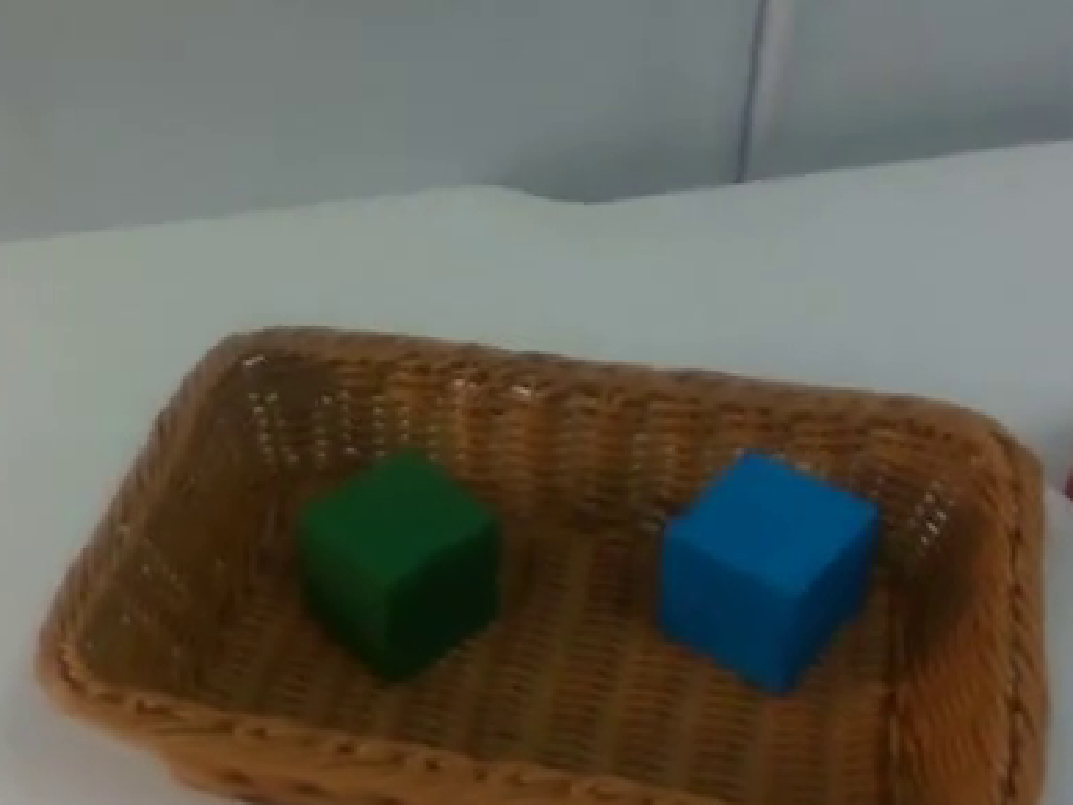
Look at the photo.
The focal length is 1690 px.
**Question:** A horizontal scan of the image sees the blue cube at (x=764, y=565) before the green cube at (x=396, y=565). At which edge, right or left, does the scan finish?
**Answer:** Left.

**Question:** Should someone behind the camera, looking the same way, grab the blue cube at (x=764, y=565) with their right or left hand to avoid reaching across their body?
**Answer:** Right.

